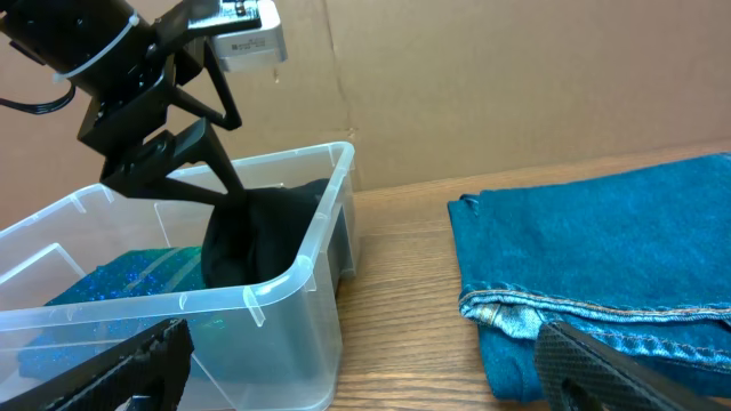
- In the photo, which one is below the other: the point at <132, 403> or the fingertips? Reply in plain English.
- The point at <132, 403> appears below the fingertips in the photo.
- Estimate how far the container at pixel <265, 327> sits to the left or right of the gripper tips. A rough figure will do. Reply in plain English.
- The lateral move that lines the hand up with the container at pixel <265, 327> is 6 cm left.
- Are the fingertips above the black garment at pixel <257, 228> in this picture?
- No.
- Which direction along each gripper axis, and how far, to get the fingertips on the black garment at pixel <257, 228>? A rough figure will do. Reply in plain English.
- The fingertips will meet the black garment at pixel <257, 228> after a gripper-frame move of 9 cm left, 7 cm down and 19 cm forward.
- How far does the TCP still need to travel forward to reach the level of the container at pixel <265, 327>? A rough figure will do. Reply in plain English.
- In the pointing direction, the distance still to close between the jaws and the container at pixel <265, 327> is 10 cm.
